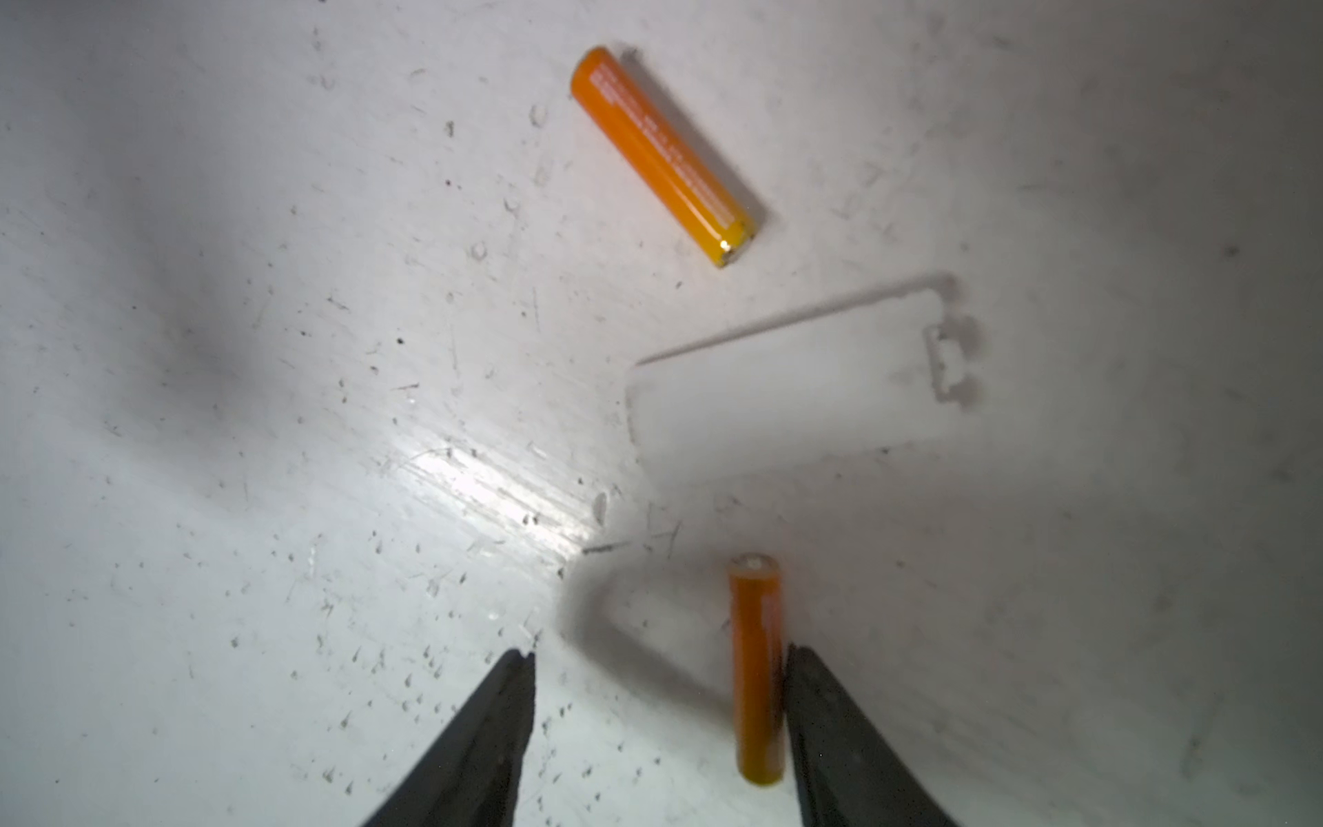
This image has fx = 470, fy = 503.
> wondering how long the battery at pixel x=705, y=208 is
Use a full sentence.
Lengthwise, the battery at pixel x=705, y=208 comes in at around 4.3 centimeters.
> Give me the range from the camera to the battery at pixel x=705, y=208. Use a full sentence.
Seen from the camera, the battery at pixel x=705, y=208 lies at a depth of 8.3 centimeters.
